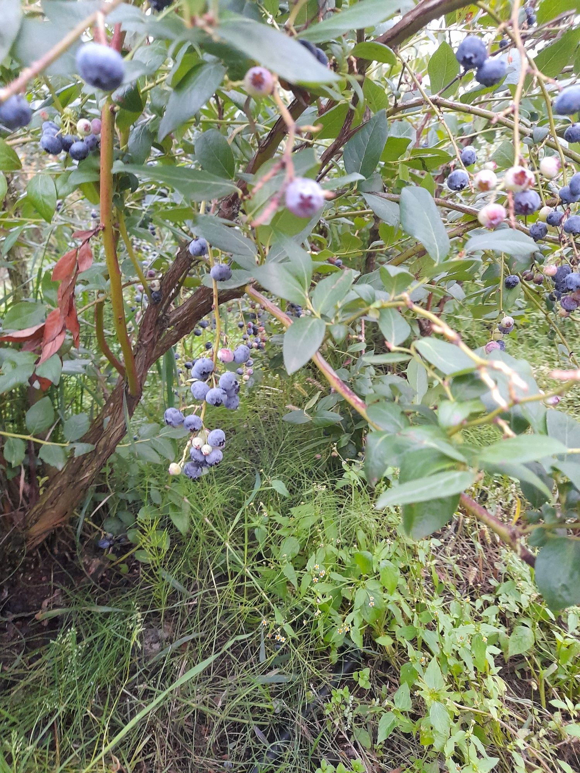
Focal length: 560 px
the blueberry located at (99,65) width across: 0.017 metres.
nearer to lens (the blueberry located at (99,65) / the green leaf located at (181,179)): The blueberry.
